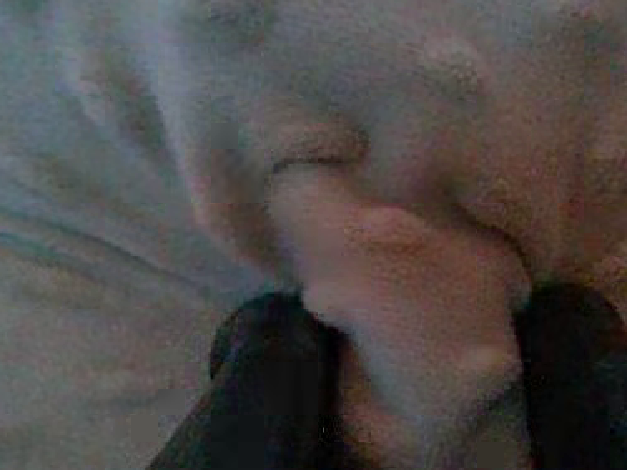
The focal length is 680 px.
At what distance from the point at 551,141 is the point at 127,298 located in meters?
0.063

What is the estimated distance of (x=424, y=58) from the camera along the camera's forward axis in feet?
0.256

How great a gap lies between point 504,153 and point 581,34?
1.6 cm

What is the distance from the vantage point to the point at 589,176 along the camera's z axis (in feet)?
0.277

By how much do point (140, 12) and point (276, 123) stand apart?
0.020 m

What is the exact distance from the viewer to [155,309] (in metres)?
0.100

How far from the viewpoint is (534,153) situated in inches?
3.20

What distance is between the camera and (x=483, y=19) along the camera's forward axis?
78mm

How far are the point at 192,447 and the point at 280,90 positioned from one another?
0.041 metres

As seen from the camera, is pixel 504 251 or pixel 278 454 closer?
pixel 278 454

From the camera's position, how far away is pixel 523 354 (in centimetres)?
8.1

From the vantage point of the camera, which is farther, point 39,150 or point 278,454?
point 39,150

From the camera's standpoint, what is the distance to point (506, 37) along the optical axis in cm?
7.8

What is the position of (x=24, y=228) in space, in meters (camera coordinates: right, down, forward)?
(-0.041, -0.001, 0.100)

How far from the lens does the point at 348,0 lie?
7.7 cm

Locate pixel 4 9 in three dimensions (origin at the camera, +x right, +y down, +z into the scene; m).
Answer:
(-0.037, -0.027, 0.085)

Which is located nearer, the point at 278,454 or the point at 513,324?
the point at 278,454

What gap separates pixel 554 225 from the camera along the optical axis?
86mm

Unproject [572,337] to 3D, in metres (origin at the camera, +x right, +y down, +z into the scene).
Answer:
(0.031, 0.012, 0.078)

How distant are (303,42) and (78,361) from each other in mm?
56

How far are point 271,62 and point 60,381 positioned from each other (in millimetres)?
55
